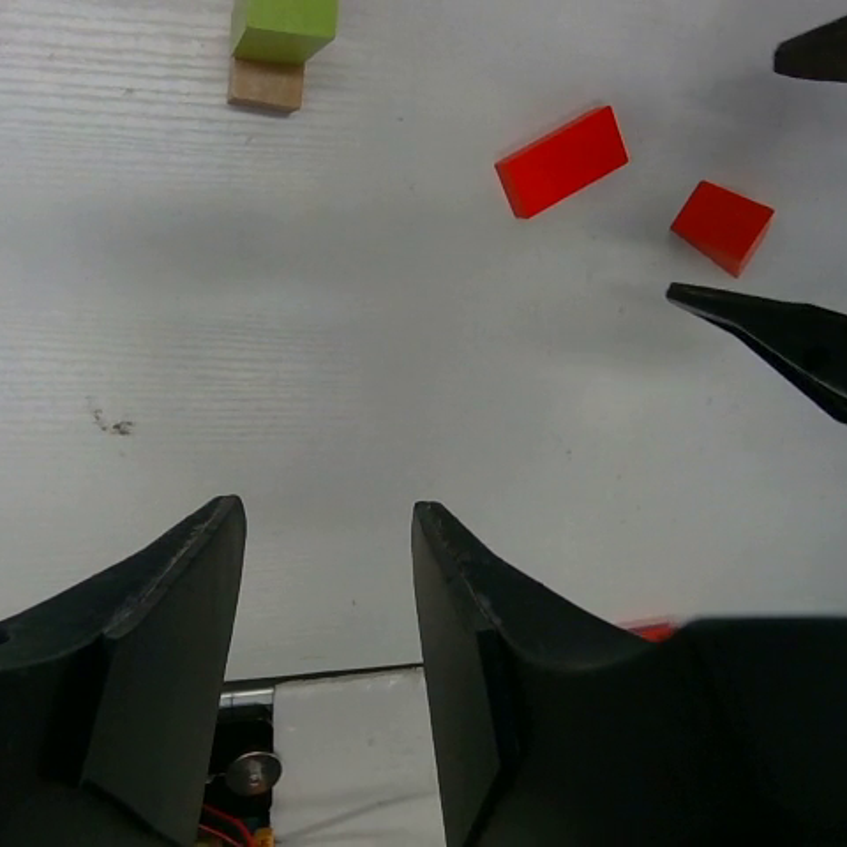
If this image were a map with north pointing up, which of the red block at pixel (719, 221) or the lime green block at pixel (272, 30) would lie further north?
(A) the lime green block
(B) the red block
(A)
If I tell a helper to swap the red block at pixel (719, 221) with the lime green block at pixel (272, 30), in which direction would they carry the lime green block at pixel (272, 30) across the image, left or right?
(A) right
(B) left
(A)
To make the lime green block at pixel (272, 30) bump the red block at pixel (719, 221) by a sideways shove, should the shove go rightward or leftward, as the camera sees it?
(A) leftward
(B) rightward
(B)
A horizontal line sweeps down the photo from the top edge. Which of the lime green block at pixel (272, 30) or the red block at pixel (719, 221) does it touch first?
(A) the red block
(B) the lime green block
(B)
